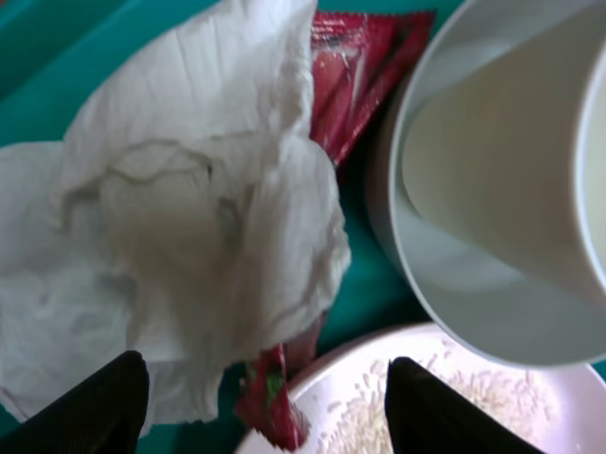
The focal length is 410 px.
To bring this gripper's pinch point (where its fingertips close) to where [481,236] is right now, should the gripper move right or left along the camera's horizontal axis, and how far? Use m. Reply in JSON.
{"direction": "right", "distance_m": 0.055}

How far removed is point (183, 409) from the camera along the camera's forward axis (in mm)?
133

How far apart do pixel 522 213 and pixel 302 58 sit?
0.218ft

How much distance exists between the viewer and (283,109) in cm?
11.0

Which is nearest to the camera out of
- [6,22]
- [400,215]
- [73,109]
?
[6,22]

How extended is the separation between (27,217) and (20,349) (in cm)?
4.5

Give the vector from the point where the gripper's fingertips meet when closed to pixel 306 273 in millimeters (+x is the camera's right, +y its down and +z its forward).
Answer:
(10, -23, 7)

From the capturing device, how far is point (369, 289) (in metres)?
0.17

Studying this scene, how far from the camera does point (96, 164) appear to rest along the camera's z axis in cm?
11.0

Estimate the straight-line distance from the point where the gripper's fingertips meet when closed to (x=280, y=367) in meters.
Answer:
0.01

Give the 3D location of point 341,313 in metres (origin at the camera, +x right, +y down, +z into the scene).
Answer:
(0.015, 0.034, 0.165)

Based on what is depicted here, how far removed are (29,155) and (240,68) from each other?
0.216 feet

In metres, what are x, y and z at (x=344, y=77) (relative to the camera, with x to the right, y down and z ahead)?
(0.013, -0.047, 0.131)

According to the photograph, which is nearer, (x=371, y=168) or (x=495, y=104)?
(x=495, y=104)

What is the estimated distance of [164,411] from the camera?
134 millimetres

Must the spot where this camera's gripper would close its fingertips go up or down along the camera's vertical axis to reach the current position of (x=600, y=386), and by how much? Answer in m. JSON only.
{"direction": "down", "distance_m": 0.030}

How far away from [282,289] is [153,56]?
0.07m

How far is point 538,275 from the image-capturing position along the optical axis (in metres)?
0.10

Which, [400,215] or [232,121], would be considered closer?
[232,121]

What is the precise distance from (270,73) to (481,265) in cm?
11.6

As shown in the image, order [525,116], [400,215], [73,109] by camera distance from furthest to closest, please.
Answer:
[400,215], [73,109], [525,116]

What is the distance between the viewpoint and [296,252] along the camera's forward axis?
0.10 m

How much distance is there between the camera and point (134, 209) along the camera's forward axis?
0.12 m

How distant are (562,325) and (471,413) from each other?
3.99 inches

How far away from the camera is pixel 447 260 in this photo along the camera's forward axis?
16.9 centimetres

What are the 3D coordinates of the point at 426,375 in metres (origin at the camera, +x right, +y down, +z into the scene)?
(0.024, 0.029, 0.082)
